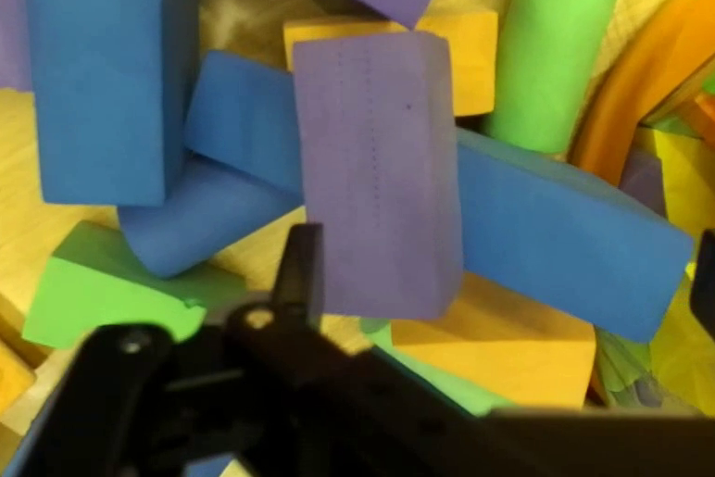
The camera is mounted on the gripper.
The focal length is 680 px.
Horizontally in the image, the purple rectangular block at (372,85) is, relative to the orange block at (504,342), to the left.
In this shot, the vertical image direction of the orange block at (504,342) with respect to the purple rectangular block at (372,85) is down.
